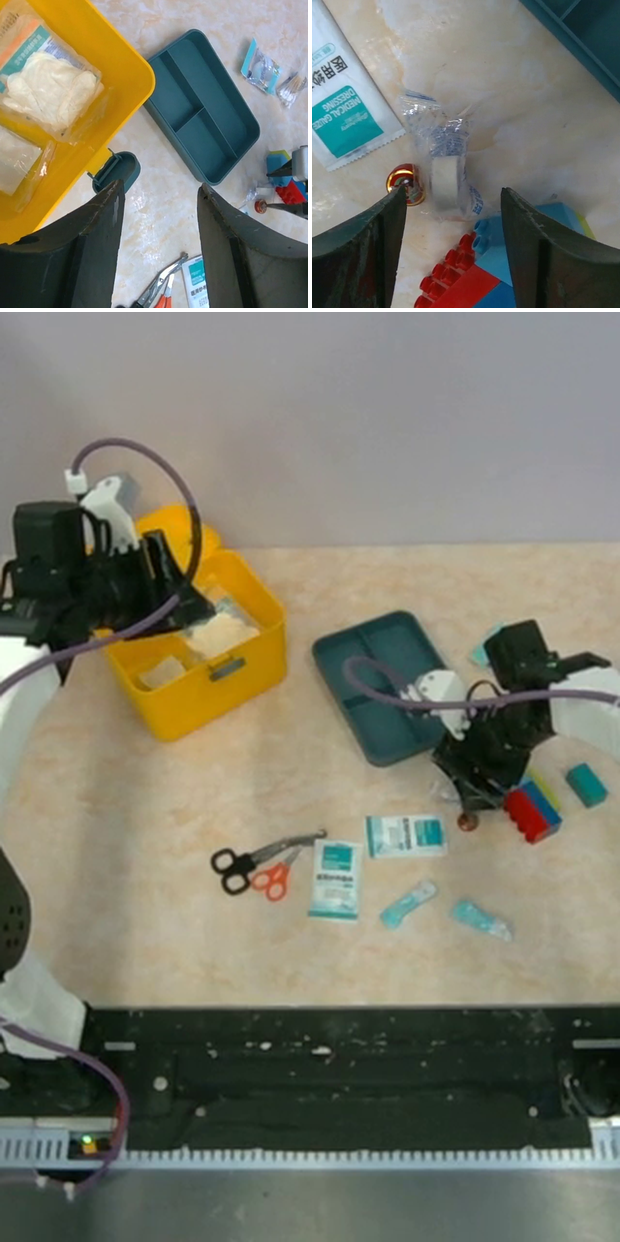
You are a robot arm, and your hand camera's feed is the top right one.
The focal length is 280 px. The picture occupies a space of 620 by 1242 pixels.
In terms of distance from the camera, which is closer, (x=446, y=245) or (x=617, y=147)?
(x=617, y=147)

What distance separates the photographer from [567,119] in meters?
0.15

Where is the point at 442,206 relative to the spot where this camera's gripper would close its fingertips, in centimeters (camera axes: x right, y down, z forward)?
(-0.5, 0.4, -1.3)

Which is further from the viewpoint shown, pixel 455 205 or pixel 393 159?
pixel 393 159

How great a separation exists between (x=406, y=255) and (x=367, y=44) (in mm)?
139

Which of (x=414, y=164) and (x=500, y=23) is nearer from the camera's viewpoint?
(x=500, y=23)

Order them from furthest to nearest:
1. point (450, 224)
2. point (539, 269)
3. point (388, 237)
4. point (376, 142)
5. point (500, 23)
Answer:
point (450, 224), point (376, 142), point (500, 23), point (388, 237), point (539, 269)

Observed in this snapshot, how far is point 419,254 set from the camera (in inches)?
7.57

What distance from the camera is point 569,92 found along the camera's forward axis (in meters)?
0.14

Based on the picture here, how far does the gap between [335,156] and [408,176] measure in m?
0.05

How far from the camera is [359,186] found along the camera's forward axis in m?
0.17

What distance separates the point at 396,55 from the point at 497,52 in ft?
0.17

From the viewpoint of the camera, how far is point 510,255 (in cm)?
12.4

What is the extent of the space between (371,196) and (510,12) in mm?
133

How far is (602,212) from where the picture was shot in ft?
0.55

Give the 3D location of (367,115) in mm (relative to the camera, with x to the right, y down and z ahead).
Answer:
(-55, -21, 153)

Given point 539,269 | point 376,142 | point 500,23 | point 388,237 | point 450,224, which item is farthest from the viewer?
point 450,224

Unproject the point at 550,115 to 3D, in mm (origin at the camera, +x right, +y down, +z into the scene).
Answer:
(45, -21, 148)

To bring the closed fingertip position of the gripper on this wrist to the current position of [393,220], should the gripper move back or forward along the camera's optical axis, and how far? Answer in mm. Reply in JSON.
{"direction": "back", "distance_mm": 33}

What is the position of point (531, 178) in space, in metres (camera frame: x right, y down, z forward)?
(0.038, 0.014, 0.163)

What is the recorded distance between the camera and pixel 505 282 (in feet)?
0.51

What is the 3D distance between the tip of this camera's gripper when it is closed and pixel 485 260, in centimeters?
4.0

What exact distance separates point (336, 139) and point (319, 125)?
0.040 ft

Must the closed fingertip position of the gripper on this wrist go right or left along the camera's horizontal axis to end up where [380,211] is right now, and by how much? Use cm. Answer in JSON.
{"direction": "left", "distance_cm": 2.6}

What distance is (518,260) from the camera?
0.351 ft

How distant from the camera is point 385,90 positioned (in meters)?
0.15
